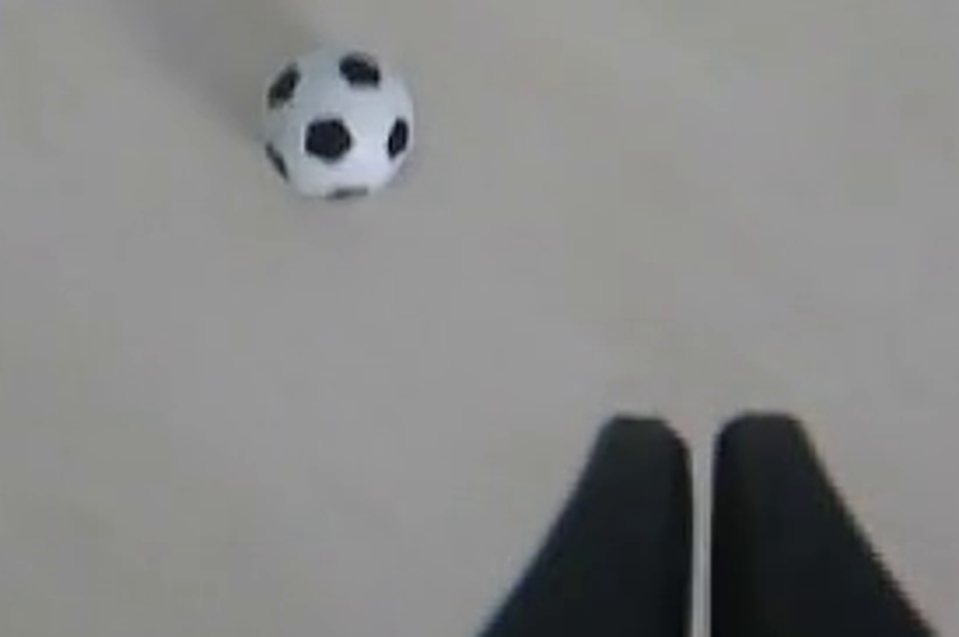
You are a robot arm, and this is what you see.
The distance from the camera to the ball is sixteen inches.
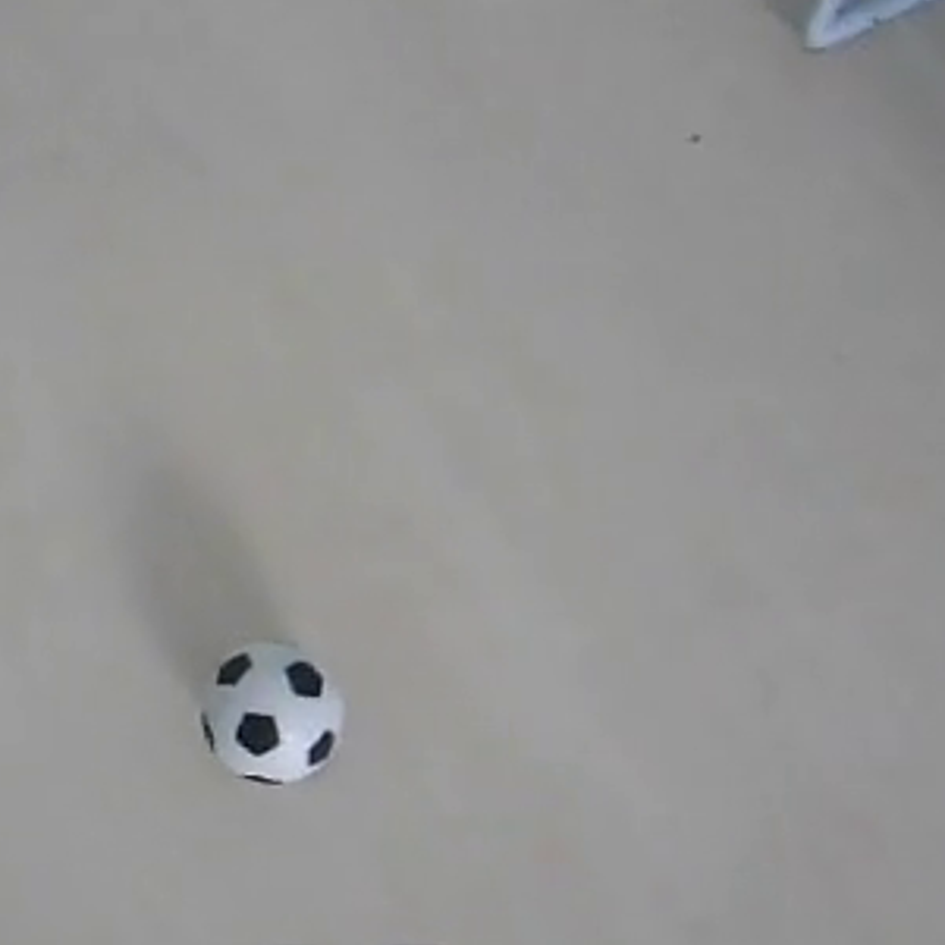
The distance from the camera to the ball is fifteen inches.
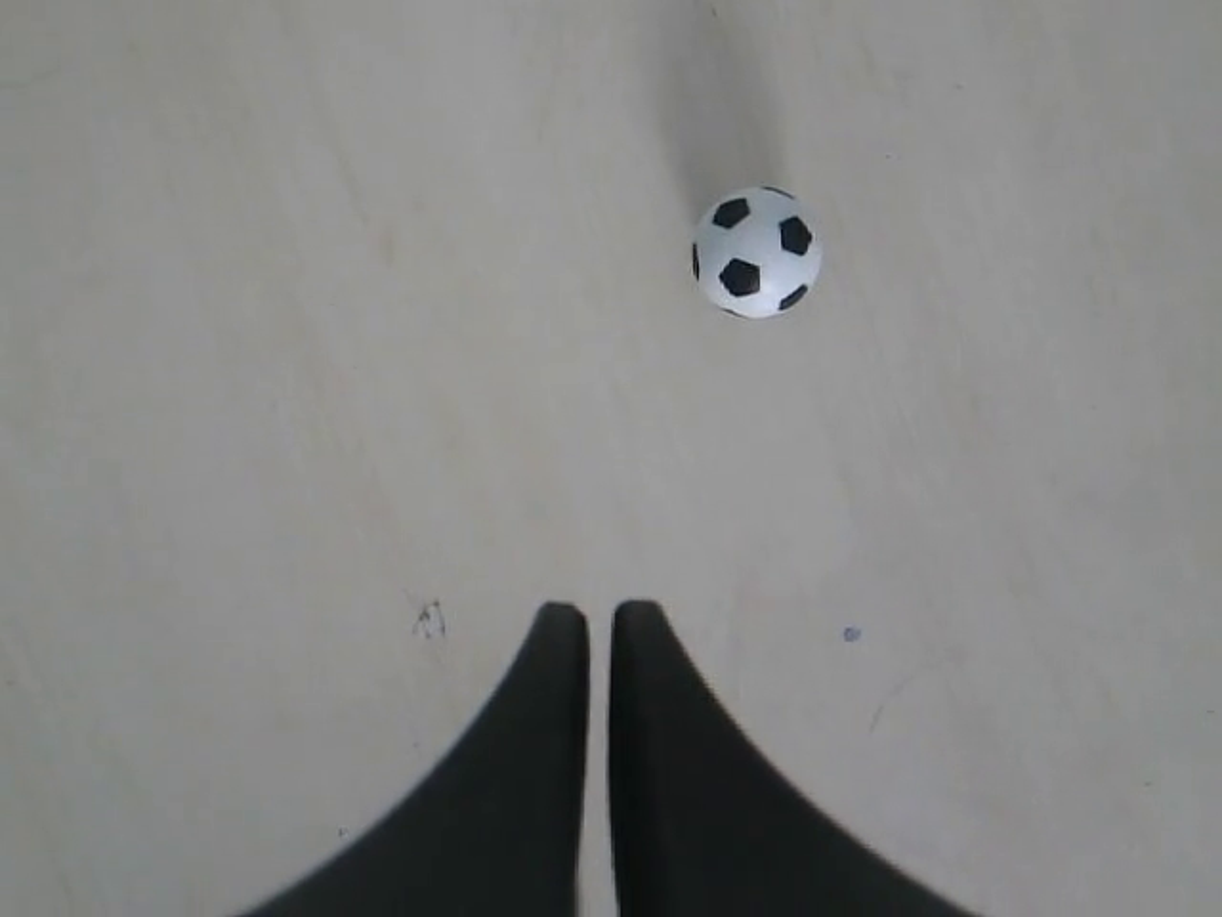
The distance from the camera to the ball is ten inches.
